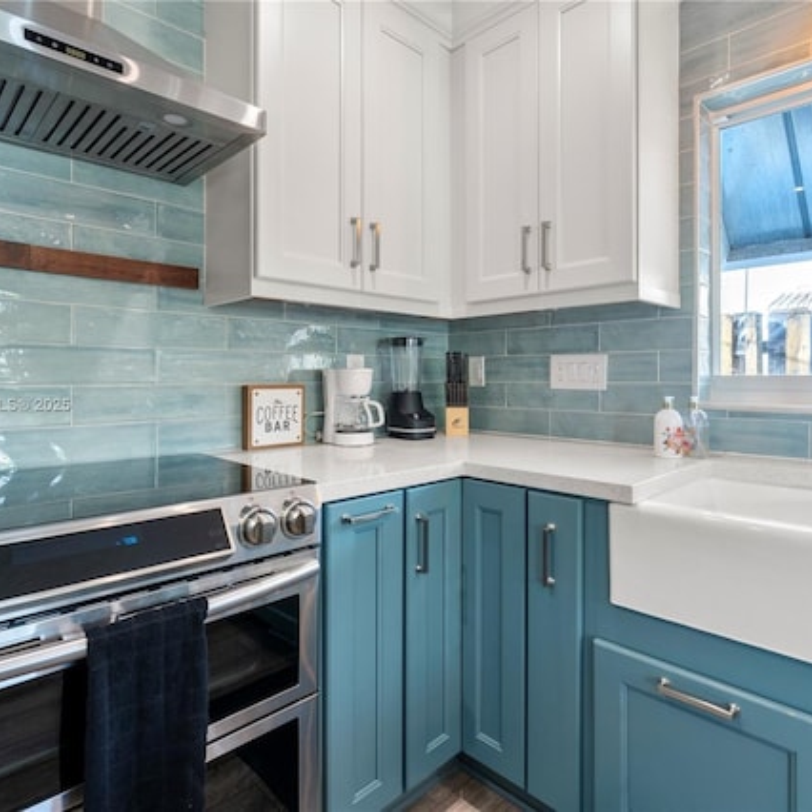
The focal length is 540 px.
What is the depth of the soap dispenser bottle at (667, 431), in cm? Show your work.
Edge pixels: (669, 396), (669, 458)
Real span ≈ 18.6 cm
Span in the image = 458 - 396 = 62 px
Depth = focal length × real span / span in the image = 540 × 18.6 / 62 = 162.0 cm
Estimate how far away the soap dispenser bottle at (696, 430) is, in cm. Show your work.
Edge pixels: (696, 396), (698, 457)
Real span ≈ 18.4 cm
Span in the image = √((698 - 696)² + (457 - 396)²) = 61 px
Depth = focal length × real span / span in the image = 540 × 18.4 / 61 = 162.9 cm
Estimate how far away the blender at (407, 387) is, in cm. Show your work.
Edge pixels: (408, 336), (411, 439)
Real span ≈ 39.5 cm
Span in the image = √((411 - 408)² + (439 - 336)²) = 103 px
Depth = focal length × real span / span in the image = 540 × 39.5 / 103 = 207.1 cm
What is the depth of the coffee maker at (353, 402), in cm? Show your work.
Edge pixels: (353, 367), (353, 446)
Real span ≈ 26.5 cm
Span in the image = 446 - 367 = 79 px
Depth = focal length × real span / span in the image = 540 × 26.5 / 79 = 181.1 cm
